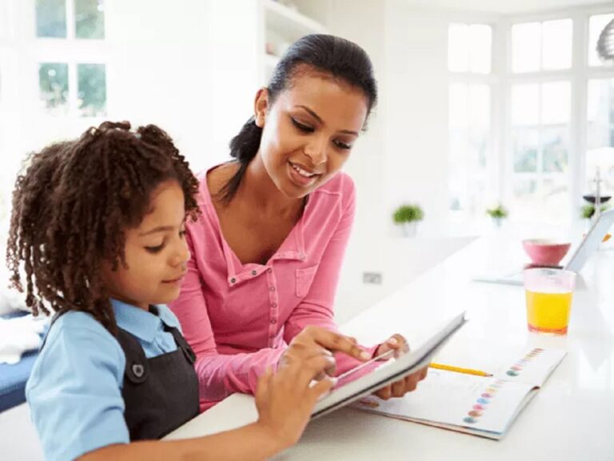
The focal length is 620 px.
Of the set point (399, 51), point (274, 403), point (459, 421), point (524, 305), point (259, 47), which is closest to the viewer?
point (274, 403)

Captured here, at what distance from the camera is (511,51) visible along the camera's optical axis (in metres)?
5.43

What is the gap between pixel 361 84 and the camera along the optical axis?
1.21 meters

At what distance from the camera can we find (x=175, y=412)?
0.85 m

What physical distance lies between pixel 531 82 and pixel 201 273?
4.85m

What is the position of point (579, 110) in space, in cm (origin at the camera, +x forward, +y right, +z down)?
(523, 230, -102)

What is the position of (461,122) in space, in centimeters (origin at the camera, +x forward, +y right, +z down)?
(546, 137, -96)

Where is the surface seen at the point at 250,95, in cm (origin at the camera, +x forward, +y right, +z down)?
(366, -33, -80)

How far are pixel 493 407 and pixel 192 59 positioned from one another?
10.7 feet

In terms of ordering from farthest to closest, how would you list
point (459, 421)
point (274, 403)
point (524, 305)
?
point (524, 305)
point (459, 421)
point (274, 403)

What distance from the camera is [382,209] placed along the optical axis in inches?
194

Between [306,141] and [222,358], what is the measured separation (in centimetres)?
44

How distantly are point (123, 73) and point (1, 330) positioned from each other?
179cm

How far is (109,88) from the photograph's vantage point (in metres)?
3.75

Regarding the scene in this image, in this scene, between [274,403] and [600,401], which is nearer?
[274,403]

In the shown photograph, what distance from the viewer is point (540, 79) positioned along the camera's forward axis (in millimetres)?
5344

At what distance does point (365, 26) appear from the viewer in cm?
477

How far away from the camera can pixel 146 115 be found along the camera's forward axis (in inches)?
147

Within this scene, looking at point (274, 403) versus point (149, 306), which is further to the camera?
point (149, 306)

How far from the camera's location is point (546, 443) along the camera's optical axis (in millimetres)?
801

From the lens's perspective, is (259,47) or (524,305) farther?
(259,47)

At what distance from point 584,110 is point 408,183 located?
5.28 ft

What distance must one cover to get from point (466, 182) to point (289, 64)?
4546mm
